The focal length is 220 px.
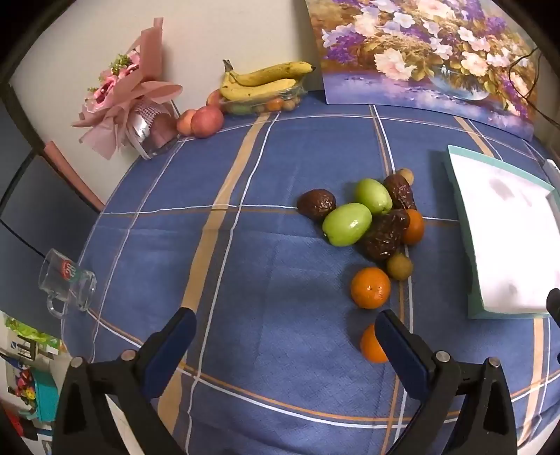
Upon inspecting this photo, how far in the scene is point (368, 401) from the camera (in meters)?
0.136

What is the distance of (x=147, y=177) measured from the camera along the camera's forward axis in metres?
0.402

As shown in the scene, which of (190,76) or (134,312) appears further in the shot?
(190,76)

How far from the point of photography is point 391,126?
291 mm

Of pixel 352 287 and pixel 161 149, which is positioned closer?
pixel 352 287

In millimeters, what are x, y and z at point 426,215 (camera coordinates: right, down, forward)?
(166, -36, 206)

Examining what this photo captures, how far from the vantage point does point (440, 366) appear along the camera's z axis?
5.2 centimetres

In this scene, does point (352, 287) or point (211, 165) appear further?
point (211, 165)

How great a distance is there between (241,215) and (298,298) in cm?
12.9

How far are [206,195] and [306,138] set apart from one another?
0.183 m

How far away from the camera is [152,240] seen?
290mm

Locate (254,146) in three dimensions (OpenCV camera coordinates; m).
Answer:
(-0.048, -0.172, 0.339)

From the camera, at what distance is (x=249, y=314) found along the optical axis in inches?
7.97

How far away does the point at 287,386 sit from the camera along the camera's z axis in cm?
16.0

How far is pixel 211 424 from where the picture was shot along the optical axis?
14.9cm

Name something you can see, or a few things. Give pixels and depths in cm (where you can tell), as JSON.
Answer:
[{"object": "blue checked tablecloth", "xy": [245, 266], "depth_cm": 23.0}, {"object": "glass mug", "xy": [65, 282]}, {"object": "pink bouquet", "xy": [130, 98], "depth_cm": 25.5}]

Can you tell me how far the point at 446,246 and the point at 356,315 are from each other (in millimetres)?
127

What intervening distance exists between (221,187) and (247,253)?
12.7 cm
